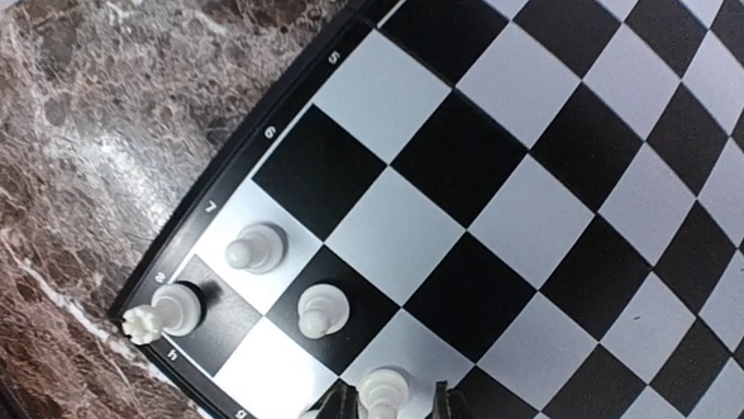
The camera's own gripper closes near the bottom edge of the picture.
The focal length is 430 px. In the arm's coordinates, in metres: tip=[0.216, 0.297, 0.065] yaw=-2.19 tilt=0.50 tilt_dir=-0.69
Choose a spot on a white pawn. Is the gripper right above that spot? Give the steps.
White pawn: pixel (382, 405)
Where the gripper would land: (391, 357)
Gap right in the picture ≈ -0.002 m
Gap up in the picture ≈ -0.014 m
Picture right, in the arm's axes = (cos(yaw), sin(yaw)) = (cos(-2.19), sin(-2.19)) = (-0.580, -0.814)
Picture up, in the arm's axes = (-sin(yaw), cos(yaw)) = (0.814, -0.580)
Move = gap right × picture right + gap up × picture up = -0.002 × (-0.580, -0.814) + (-0.014) × (0.814, -0.580) = (-0.010, 0.010) m
New position = tip + move = (0.216, 0.297) + (-0.010, 0.010) = (0.206, 0.307) m
Distance to move = √((-0.010)² + 0.010²) = 0.014 m
Lined up (within 0.02 m)? 0.014 < 0.02, so yes
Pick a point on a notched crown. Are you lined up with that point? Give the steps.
Notched crown: pixel (142, 324)
Where the gripper would land: (391, 357)
Gap right in the picture ≈ -0.071 m
Gap up in the picture ≈ 0.014 m
Picture right, in the arm's axes = (cos(yaw), sin(yaw)) = (cos(-2.19), sin(-2.19)) = (-0.580, -0.814)
Picture up, in the arm's axes = (-sin(yaw), cos(yaw)) = (0.814, -0.580)
Move = gap right × picture right + gap up × picture up = -0.071 × (-0.580, -0.814) + 0.014 × (0.814, -0.580) = (0.053, 0.050) m
New position = tip + move = (0.216, 0.297) + (0.053, 0.050) = (0.269, 0.347) m
Distance to move = √(0.053² + 0.050²) = 0.073 m
Lined up (within 0.02 m)? 0.073 ≥ 0.02, so no
